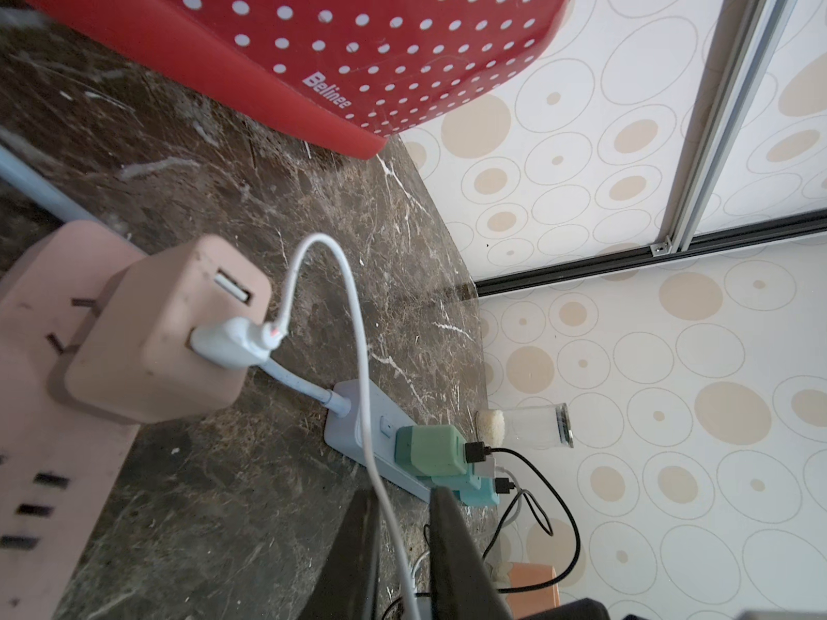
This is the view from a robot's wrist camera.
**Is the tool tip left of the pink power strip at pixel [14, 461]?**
no

